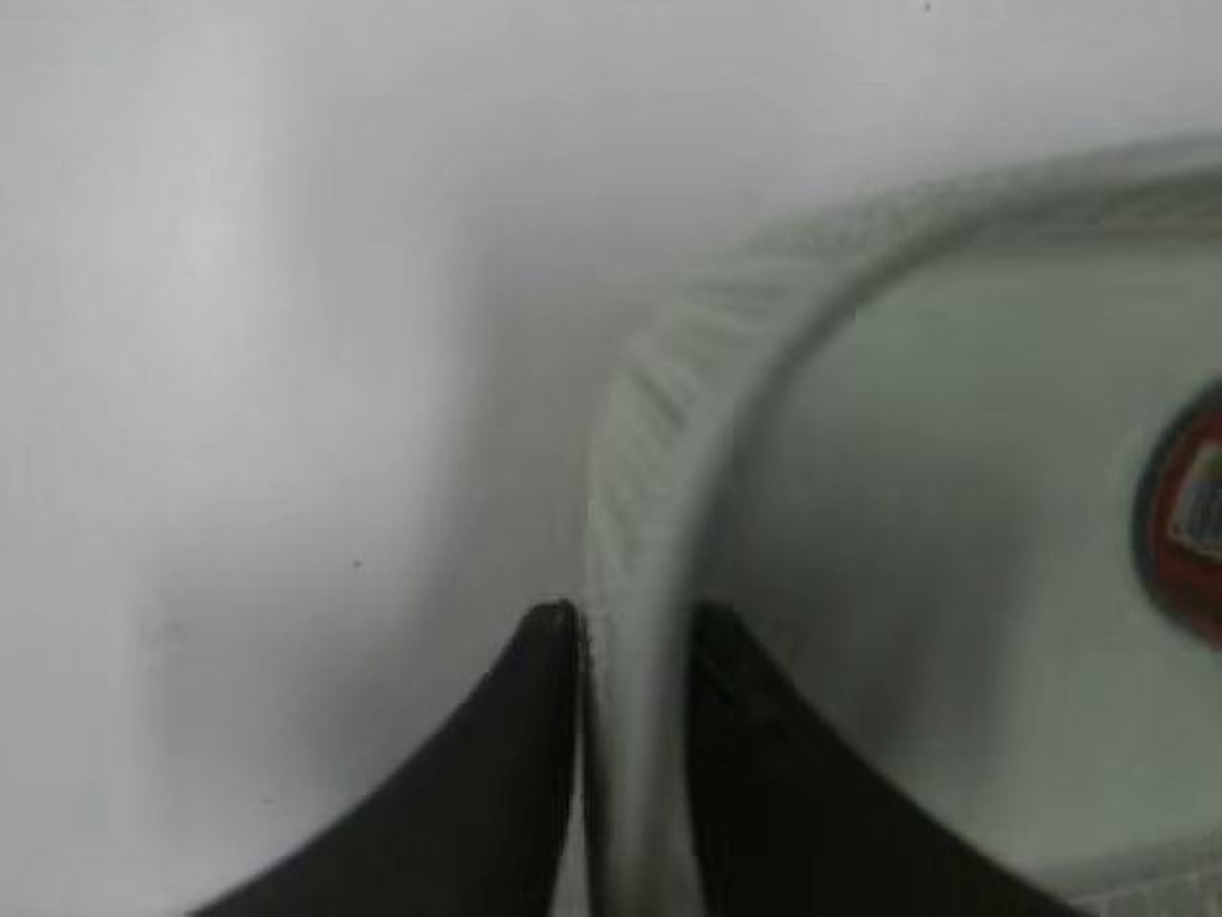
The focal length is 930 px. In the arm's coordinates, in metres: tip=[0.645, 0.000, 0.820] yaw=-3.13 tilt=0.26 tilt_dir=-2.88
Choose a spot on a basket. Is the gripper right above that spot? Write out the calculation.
Basket: at (650, 459)
Spot straight below the gripper: (571, 556)
Gap right in the image: about 0.014 m
Gap up in the image: about 0.017 m
Image right, in the arm's axes = (cos(yaw), sin(yaw)) = (cos(-3.13), sin(-3.13)) = (-1.000, -0.012)
Image up, in the arm's axes = (-sin(yaw), cos(yaw)) = (0.012, -1.000)
Move = gap right * image right + gap up * image up = 0.014 * (-1.000, -0.012) + 0.017 * (0.012, -1.000) = (-0.014, -0.017) m
Goal = tip + move = (0.645, 0.000) + (-0.014, -0.017) = (0.631, -0.017) m
Length of the move = sqrt((-0.014)^2 + (-0.017)^2) = 0.022 m
Lined up (within 0.02 m)? 0.022 >= 0.02, so no
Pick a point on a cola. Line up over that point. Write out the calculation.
Cola: at (1188, 514)
Spot straight below the gripper: (571, 556)
Gap right in the image: about 0.112 m
Gap up in the image: about 0.004 m
Image right, in the arm's axes = (cos(yaw), sin(yaw)) = (cos(-3.13), sin(-3.13)) = (-1.000, -0.012)
Image up, in the arm's axes = (-sin(yaw), cos(yaw)) = (0.012, -1.000)
Move = gap right * image right + gap up * image up = 0.112 * (-1.000, -0.012) + 0.004 * (0.012, -1.000) = (-0.112, -0.005) m
Goal = tip + move = (0.645, 0.000) + (-0.112, -0.005) = (0.533, -0.005) m
Length of the move = sqrt((-0.112)^2 + (-0.005)^2) = 0.112 m
Lined up before the move (within 0.02 m)? 0.112 >= 0.02, so no
